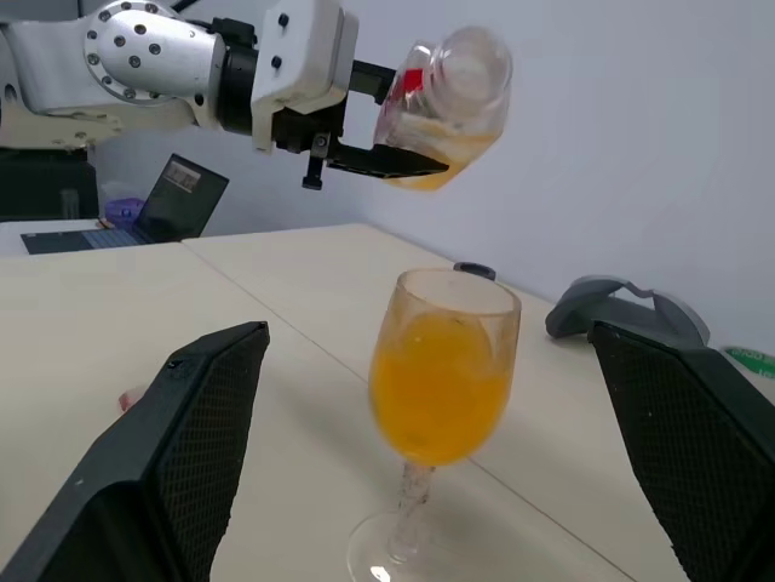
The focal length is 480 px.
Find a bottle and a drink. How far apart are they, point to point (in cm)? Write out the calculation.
Bottle: at (454, 103), depth ≈ 22.4 cm
Drink: at (454, 158), depth ≈ 27.3 cm
Gap in the image plane ≈ 1.4 cm
Depth gap = 27.3 - 22.4 = 4.9 cm
Distance = sqrt(gap in the image plane^2 + depth gap^2) = sqrt(1.4^2 + 4.9^2) = 5.1 cm
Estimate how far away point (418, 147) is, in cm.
27.1
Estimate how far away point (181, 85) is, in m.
0.242
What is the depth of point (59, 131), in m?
0.258
